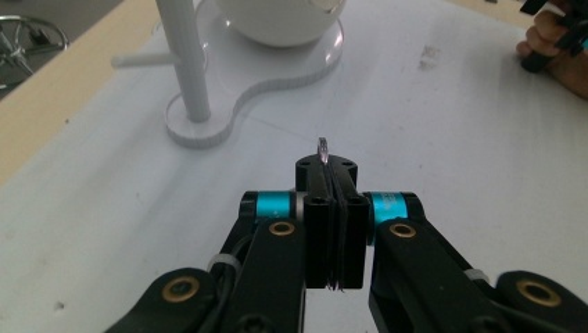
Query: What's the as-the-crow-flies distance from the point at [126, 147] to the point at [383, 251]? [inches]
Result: 9.6in
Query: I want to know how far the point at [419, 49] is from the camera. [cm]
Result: 37.3cm
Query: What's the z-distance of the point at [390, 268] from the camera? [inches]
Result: 2.6in
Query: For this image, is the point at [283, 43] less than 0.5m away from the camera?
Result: yes
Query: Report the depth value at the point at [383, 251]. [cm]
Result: 7.0cm
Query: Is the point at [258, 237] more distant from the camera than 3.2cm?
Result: yes
